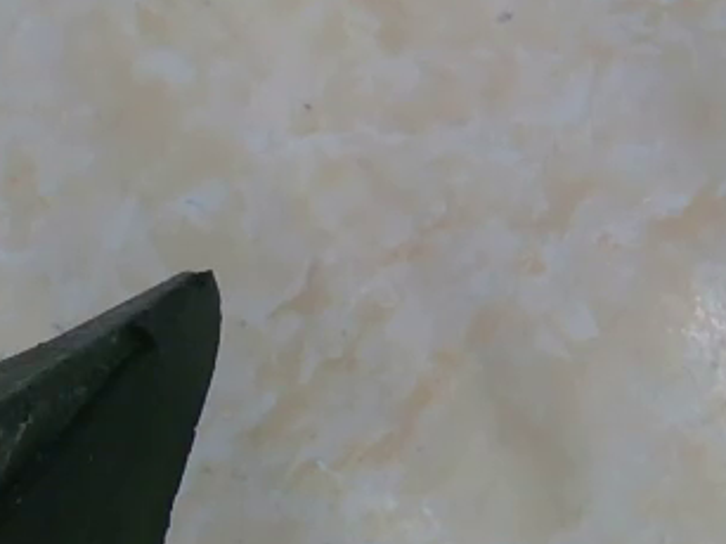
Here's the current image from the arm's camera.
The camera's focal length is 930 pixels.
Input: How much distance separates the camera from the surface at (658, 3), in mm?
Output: 337mm
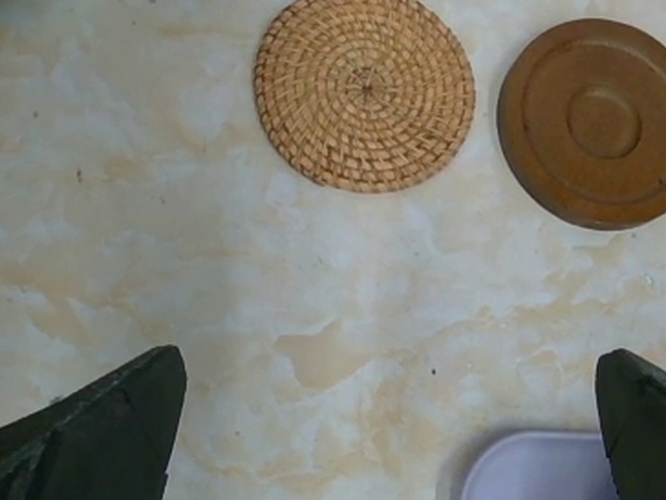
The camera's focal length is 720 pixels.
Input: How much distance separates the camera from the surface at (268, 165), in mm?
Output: 337mm
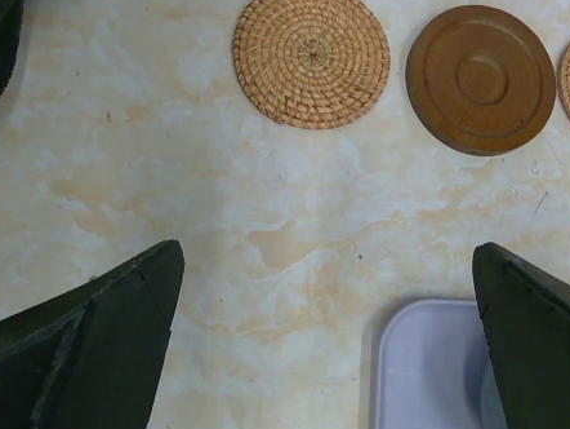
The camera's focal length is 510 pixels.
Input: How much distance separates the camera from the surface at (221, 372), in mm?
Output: 308mm
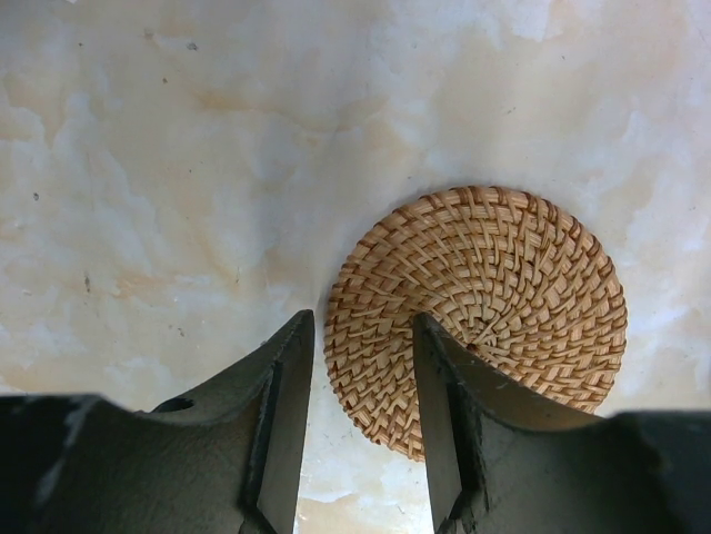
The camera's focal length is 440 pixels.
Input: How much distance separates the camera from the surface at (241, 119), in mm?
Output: 143mm
